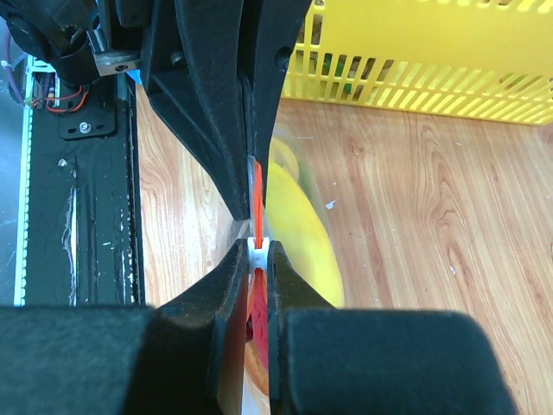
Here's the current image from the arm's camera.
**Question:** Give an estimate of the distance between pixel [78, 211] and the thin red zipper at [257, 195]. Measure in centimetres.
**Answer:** roughly 33 cm

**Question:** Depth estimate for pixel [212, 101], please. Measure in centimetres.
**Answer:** roughly 12 cm

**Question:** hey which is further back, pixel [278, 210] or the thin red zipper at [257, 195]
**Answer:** pixel [278, 210]

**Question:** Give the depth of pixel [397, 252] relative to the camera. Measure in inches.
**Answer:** roughly 15 in

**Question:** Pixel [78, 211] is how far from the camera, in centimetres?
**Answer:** roughly 40 cm

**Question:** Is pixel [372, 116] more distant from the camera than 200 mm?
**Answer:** yes

